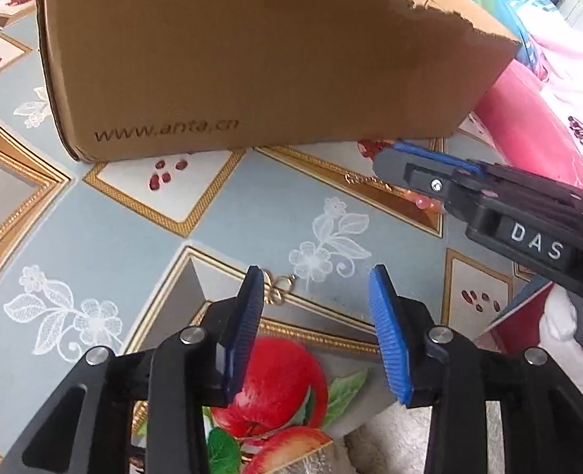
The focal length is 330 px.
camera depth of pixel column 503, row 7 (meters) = 0.380
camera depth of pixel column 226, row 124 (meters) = 0.162
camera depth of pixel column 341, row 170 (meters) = 0.202
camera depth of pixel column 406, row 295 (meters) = 0.169
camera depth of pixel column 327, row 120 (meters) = 0.189
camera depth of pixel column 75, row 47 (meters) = 0.089
